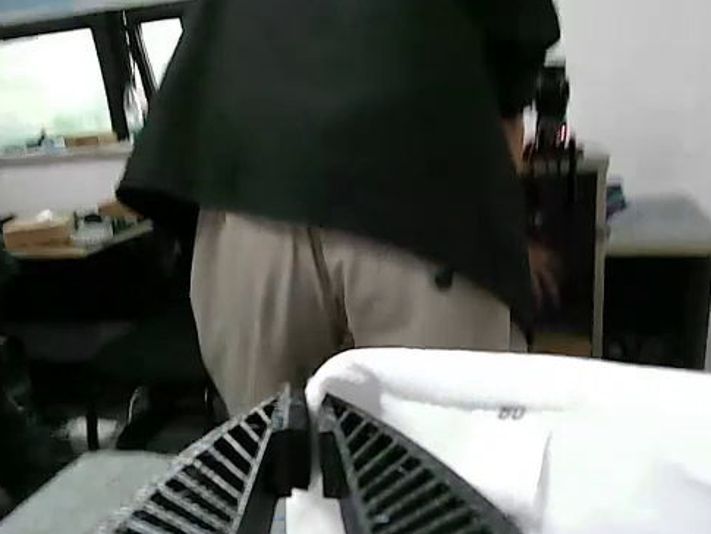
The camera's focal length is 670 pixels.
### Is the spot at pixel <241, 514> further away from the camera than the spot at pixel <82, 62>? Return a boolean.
False

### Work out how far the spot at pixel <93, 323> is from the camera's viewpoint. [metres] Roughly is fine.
Looks like 2.0 metres.

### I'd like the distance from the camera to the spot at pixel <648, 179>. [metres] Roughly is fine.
Close to 1.7 metres.

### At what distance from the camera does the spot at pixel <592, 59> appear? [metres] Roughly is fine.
I'd say 1.6 metres.

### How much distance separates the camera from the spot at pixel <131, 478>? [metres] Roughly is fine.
It's about 0.7 metres away.

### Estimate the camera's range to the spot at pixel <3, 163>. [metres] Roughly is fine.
2.3 metres from the camera.

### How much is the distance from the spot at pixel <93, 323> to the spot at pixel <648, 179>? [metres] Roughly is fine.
It comes to 1.6 metres.

